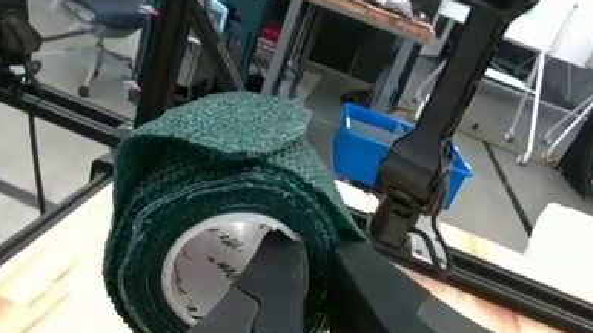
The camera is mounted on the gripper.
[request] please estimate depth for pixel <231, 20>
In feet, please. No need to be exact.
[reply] 8
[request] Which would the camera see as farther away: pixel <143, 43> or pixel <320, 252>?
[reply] pixel <143, 43>
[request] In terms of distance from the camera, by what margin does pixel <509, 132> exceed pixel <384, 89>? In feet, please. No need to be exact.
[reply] 6
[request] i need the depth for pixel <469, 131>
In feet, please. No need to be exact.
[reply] 15
